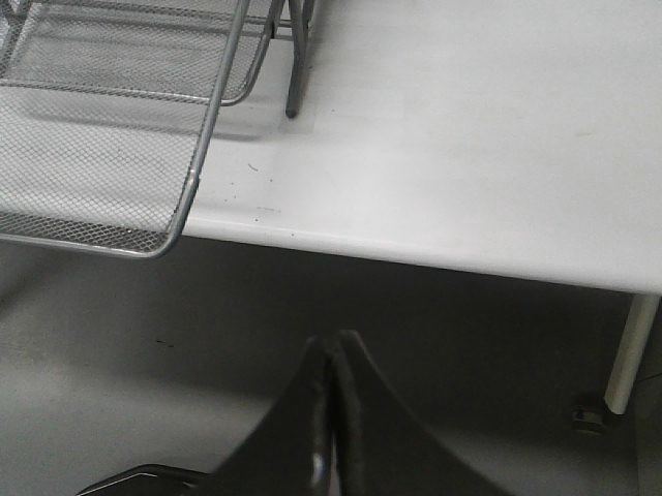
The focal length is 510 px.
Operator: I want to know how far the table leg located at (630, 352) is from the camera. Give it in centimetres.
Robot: 87.6 centimetres.
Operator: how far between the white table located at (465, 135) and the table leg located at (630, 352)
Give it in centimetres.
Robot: 66.5 centimetres.
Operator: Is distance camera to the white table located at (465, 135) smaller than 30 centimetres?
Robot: No.
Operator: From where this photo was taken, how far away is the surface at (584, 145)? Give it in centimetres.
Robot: 41.7 centimetres.
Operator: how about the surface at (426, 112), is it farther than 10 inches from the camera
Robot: Yes.
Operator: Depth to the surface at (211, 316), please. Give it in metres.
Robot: 1.126 metres.
